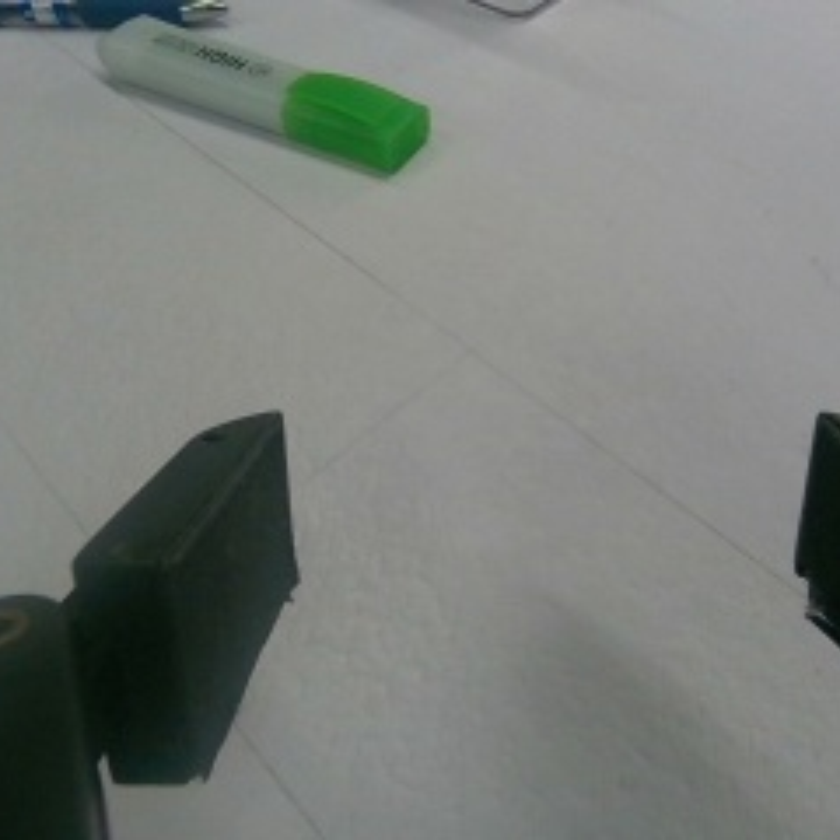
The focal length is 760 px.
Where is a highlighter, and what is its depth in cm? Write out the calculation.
Position in the image: (323, 110)
Edges: (251, 124), (272, 61)
Apparent span = √((272 - 251)² + (124 - 61)²) = 66 px
True span ≈ 2.1 cm
Distance from the camera = focal length × true span / apparent span = 760 × 2.1 / 66 = 24.2 cm
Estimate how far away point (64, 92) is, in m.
0.26
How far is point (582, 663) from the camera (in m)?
0.14
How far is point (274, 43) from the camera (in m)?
0.28
